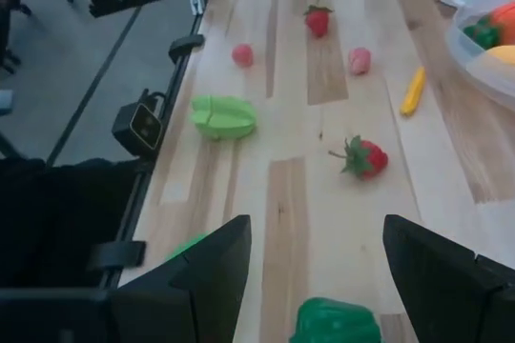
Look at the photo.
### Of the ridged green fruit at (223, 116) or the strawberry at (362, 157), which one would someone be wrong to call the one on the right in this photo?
the ridged green fruit

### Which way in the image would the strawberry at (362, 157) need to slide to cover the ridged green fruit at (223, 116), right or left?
left

